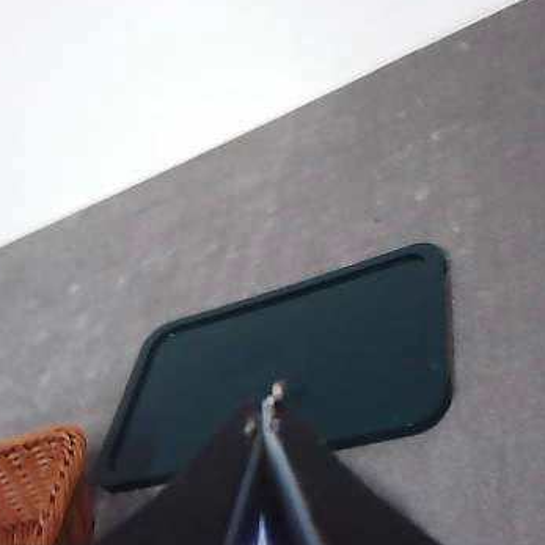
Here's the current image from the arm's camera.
Q: If the goal is to get the brown woven wicker basket at (x=16, y=493) nearer the photo's vertical midline, should I tap its right or left side?
A: left
Q: Which side edge of the image, right or left, would the brown woven wicker basket at (x=16, y=493) reach first if pushed sideways along the shortest route out?
A: left
